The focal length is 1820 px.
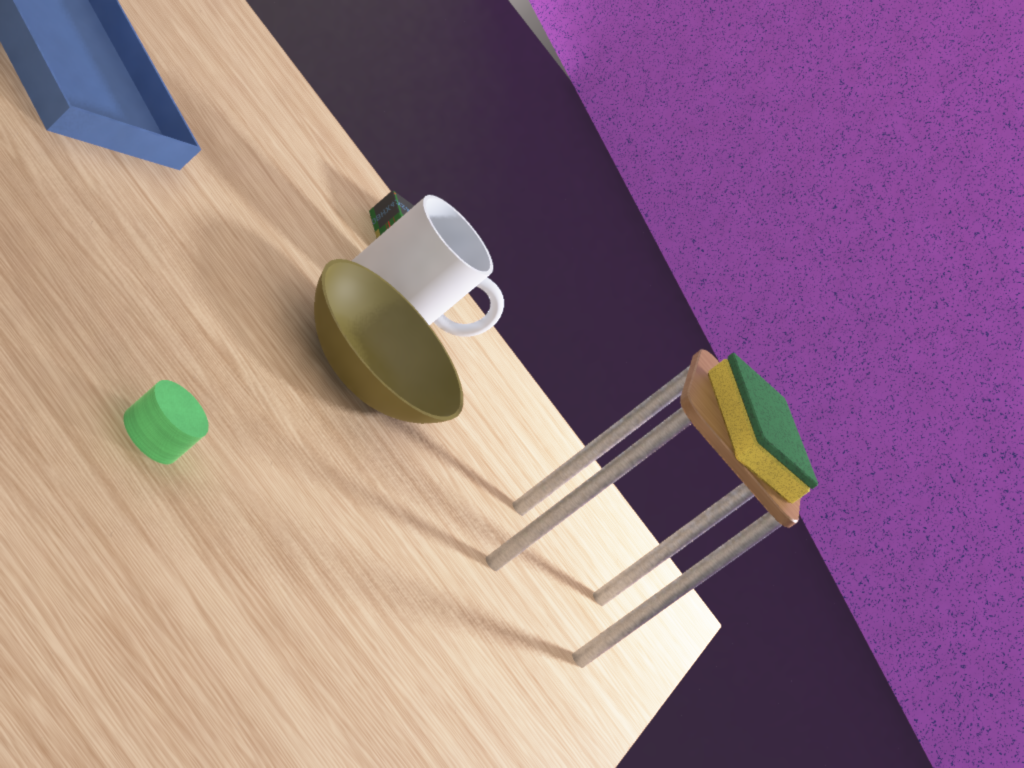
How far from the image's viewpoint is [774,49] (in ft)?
17.720

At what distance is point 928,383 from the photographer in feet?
15.464

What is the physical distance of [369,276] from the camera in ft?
4.294

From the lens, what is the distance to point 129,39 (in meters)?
1.288

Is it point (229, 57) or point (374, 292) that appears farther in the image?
point (229, 57)

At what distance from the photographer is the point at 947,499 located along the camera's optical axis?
14.998 feet

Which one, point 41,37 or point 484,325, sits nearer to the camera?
point 41,37

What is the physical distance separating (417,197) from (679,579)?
288.5 centimetres

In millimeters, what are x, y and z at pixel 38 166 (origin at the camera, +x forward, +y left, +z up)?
(1107, 288, 132)

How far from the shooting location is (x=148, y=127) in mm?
1255

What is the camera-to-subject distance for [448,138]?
4.487 metres

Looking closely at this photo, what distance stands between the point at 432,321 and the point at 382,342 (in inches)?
3.03

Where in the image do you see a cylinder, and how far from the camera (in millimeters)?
(166,422), 989 millimeters

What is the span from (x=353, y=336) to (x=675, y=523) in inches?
109.67

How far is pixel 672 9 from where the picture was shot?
5709mm

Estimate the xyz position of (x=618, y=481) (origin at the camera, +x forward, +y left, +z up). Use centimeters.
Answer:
(390.9, -22.9, -21.0)

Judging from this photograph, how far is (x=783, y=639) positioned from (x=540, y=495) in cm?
287.2

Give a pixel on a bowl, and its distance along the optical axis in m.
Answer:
(384, 346), 1.319 m

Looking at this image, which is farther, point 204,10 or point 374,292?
point 204,10
